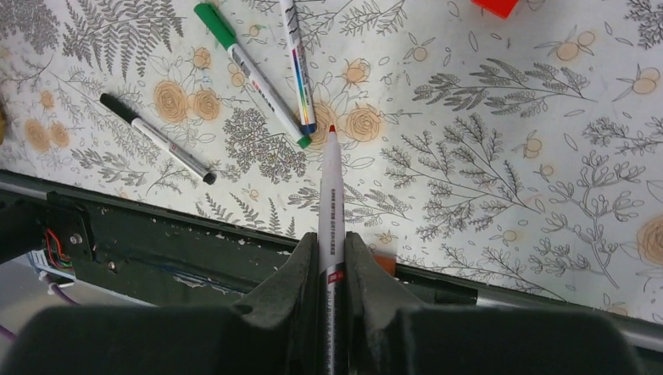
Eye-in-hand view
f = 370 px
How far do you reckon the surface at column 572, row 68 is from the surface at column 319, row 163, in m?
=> Approximately 0.189 m
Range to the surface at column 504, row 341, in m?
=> Approximately 0.031 m
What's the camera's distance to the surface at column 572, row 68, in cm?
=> Approximately 22.6 cm
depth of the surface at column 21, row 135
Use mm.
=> Approximately 442 mm
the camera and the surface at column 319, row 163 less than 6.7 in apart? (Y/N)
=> N
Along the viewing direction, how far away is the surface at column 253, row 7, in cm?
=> Approximately 28.7 cm
